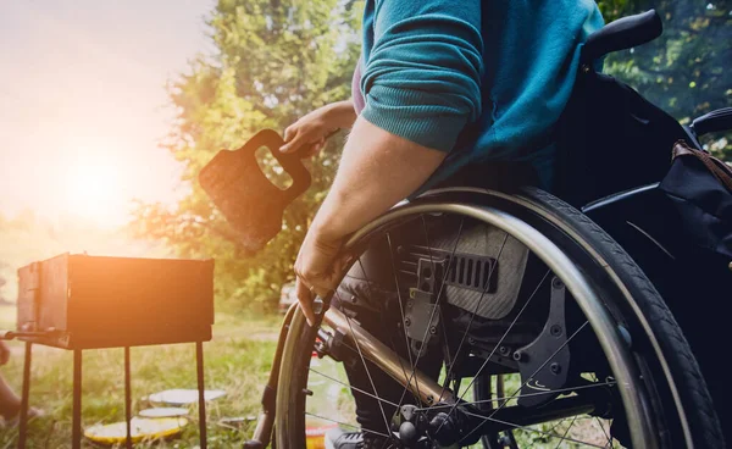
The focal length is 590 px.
Please verify whether the lens is less than 40 centimetres from the bicycle-style spoke at (527, 394). Yes or no? -> no
What is the distance between the camera and pixel (613, 128)? Use a full sentence. -> Along the camera's viewing axis, pixel (613, 128) is 77.0 centimetres out.
Please report the distance between the lens and pixel (699, 209). Use a full sentence. -> Pixel (699, 209) appears at a camera distance of 66.9 centimetres.
Where along the depth axis is pixel (489, 105), counting from the camera? Use a full sentence. -> The distance from the camera to pixel (489, 105) comes out to 77.0 centimetres.
From the camera, how far is pixel (461, 32)? Use a full sentence. -> The camera sees pixel (461, 32) at a depth of 71.7 centimetres.
